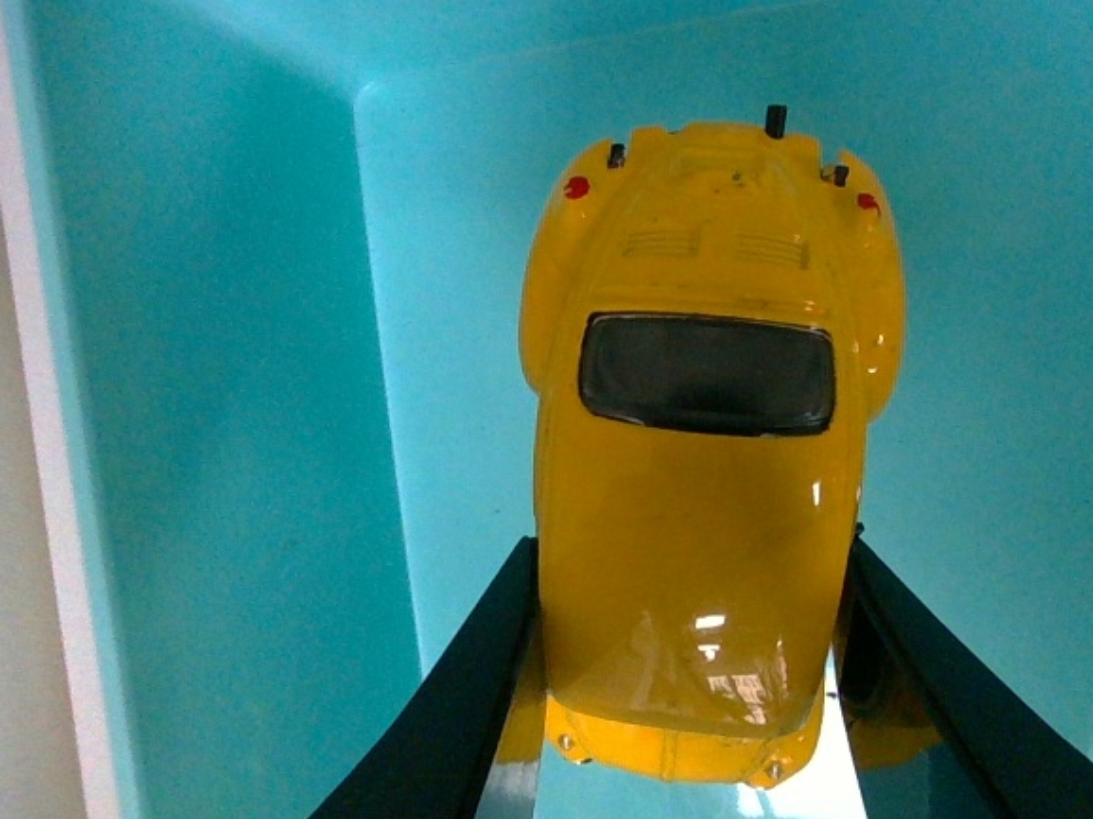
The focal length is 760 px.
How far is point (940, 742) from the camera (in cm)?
6.8
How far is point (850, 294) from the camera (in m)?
0.084
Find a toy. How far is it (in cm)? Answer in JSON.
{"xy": [711, 473], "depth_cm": 7.9}
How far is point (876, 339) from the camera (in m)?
0.086
